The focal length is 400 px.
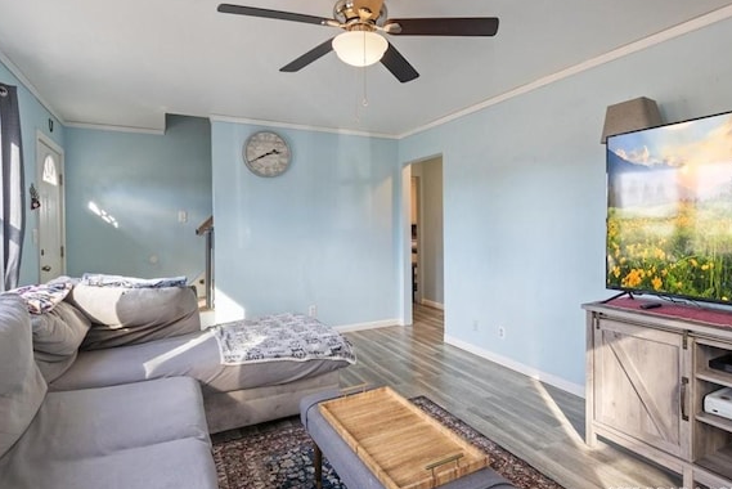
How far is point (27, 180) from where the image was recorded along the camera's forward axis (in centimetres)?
336

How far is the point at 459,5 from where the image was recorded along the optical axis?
2.10 meters

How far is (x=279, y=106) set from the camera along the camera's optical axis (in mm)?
3892

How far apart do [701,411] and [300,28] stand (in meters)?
2.85

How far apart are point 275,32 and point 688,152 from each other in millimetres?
2368

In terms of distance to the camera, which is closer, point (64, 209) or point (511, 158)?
point (511, 158)

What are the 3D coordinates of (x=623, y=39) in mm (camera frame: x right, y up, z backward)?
(1631, 1300, -2448)

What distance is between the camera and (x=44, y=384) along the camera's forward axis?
1881 mm

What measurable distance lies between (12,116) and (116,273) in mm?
2846

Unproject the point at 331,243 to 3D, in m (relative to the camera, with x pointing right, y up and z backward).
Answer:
(-0.41, 0.01, -4.81)

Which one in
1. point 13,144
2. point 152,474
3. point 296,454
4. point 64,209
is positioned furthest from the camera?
point 64,209

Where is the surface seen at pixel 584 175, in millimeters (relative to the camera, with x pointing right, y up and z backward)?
(1601, 504, -2860)

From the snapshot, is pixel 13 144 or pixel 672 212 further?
pixel 13 144

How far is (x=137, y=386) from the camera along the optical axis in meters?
2.08

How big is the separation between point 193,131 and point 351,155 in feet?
7.53

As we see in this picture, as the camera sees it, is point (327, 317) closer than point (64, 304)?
No

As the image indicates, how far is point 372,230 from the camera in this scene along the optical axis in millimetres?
5032

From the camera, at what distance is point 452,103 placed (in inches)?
148

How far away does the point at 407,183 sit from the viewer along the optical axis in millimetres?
5138

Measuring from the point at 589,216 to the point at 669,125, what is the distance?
2.99 feet

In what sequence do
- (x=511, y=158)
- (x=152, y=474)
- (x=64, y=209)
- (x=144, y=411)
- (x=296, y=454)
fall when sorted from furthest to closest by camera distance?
1. (x=64, y=209)
2. (x=511, y=158)
3. (x=296, y=454)
4. (x=144, y=411)
5. (x=152, y=474)

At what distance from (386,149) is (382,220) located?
0.90 m

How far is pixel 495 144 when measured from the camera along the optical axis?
3.64m
